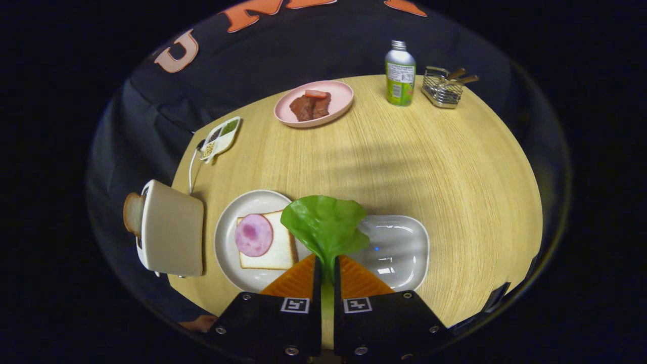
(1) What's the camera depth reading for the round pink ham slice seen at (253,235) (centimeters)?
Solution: Somewhere near 24.2 cm.
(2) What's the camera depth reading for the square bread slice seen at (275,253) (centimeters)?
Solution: Somewhere near 23.0 cm.
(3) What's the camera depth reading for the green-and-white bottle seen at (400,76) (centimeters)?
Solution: Somewhere near 23.5 cm.
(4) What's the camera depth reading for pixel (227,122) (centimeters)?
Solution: Somewhere near 46.6 cm.
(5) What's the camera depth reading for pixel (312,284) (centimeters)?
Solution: Somewhere near 8.8 cm.
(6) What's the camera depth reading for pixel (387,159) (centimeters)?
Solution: Somewhere near 27.9 cm.
